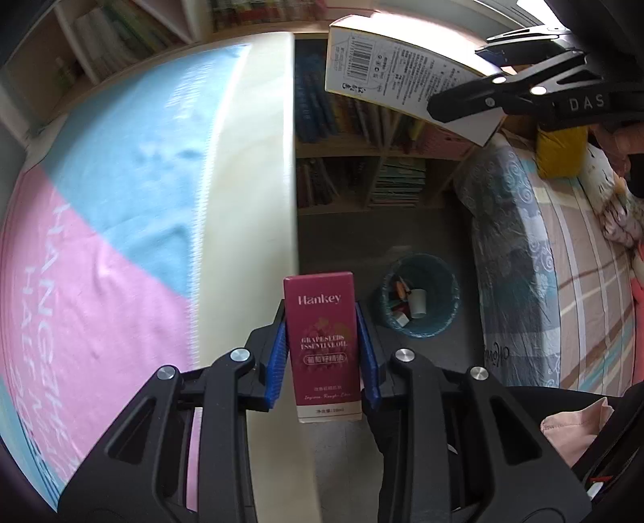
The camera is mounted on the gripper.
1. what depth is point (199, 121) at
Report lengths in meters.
0.196
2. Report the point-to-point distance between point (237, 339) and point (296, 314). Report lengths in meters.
0.070
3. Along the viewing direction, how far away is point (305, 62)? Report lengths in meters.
0.407
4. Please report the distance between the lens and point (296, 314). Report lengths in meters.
0.096
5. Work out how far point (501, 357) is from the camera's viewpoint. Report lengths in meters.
0.614
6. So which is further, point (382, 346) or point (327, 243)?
point (327, 243)
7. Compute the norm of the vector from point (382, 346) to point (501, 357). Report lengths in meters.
0.842
